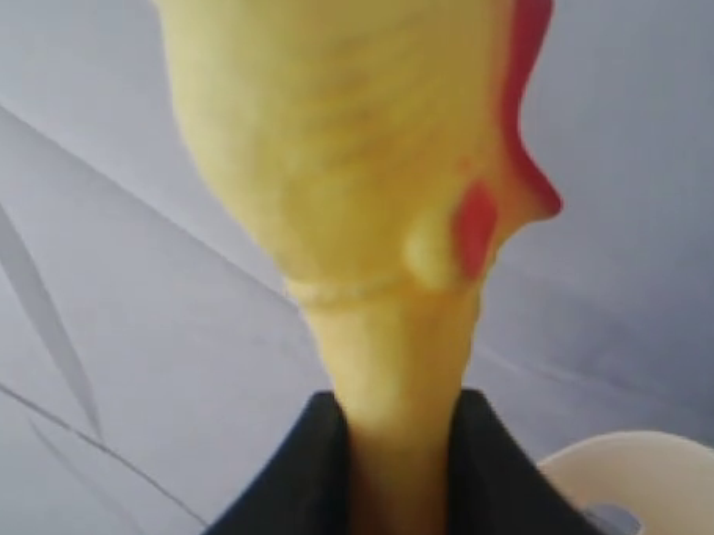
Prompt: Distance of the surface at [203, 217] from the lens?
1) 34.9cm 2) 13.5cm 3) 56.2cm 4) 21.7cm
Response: 1) 34.9cm

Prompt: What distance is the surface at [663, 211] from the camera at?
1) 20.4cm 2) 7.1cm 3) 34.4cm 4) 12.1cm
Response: 3) 34.4cm

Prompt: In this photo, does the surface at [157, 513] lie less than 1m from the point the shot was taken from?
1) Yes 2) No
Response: 1) Yes

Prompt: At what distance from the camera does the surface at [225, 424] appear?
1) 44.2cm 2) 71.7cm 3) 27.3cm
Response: 1) 44.2cm

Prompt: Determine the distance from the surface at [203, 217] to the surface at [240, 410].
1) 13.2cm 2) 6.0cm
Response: 1) 13.2cm

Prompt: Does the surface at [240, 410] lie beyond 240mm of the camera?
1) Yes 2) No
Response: 1) Yes

